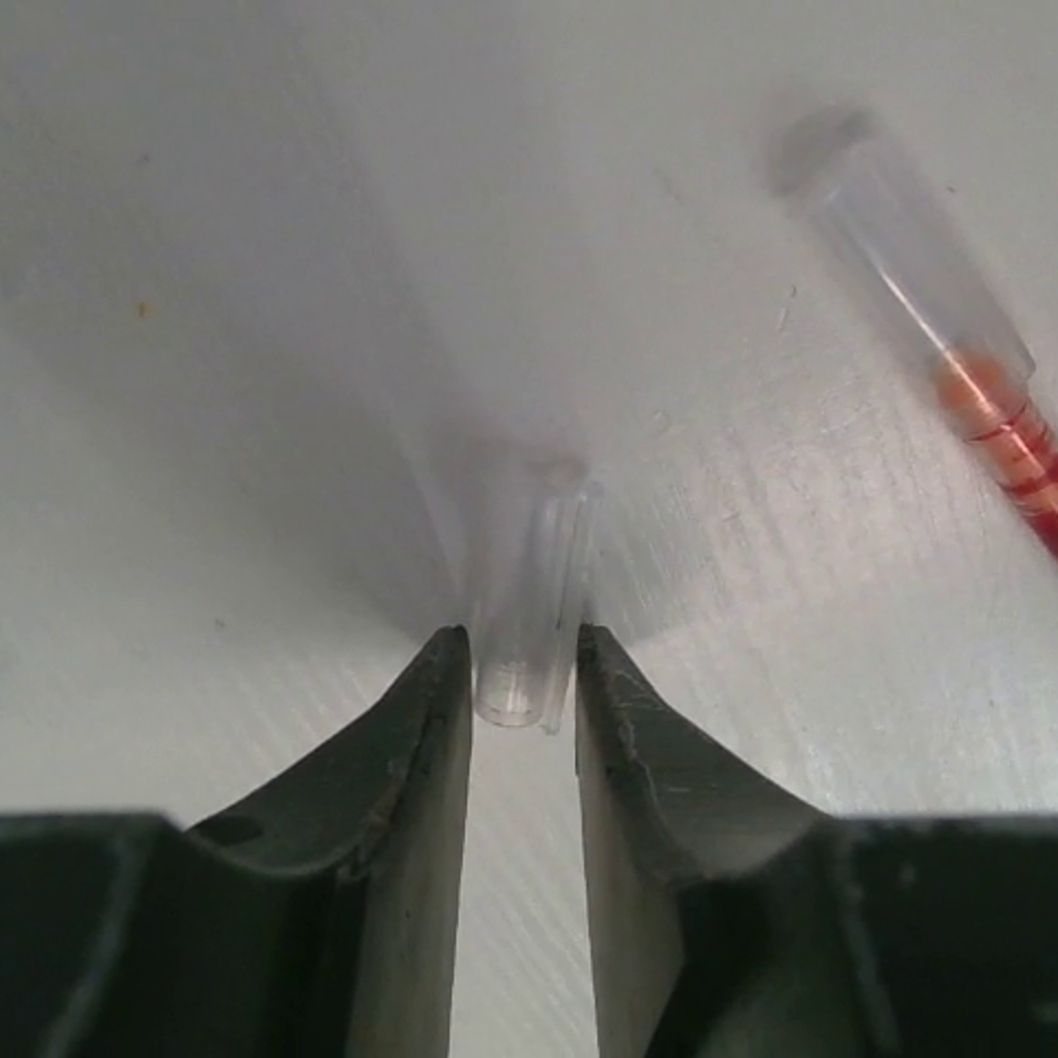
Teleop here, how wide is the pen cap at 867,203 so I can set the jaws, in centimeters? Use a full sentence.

From the image, the width of the pen cap at 867,203 is estimated at 1.3 cm.

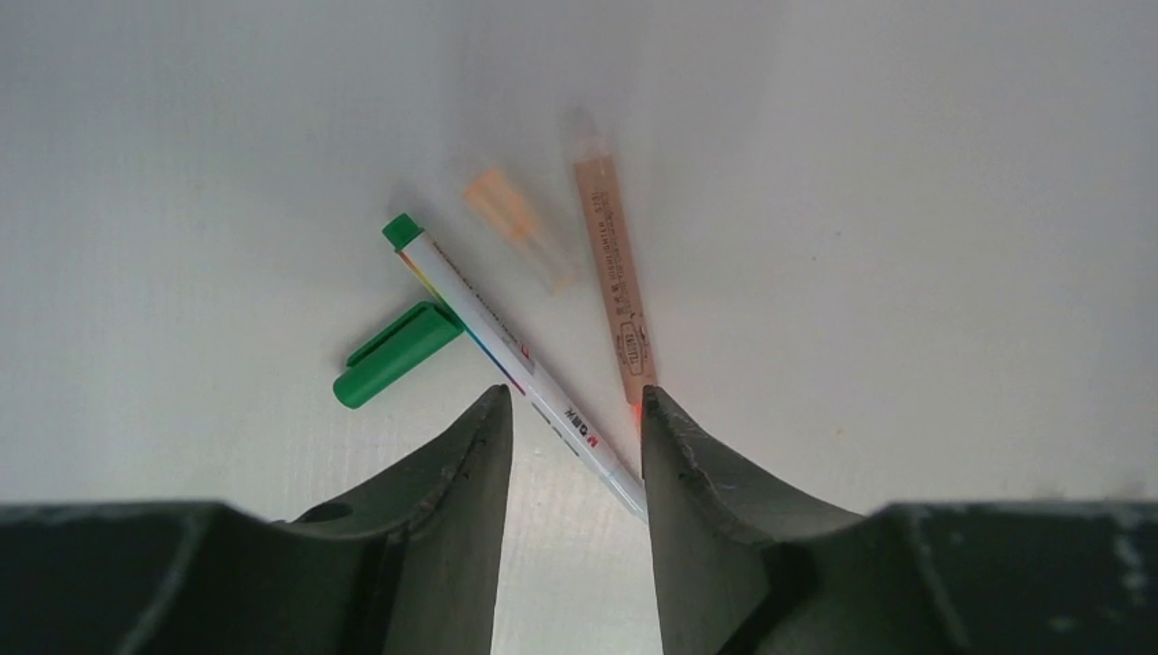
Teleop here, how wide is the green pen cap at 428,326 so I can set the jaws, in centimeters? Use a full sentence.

From the image, the width of the green pen cap at 428,326 is estimated at 1.5 cm.

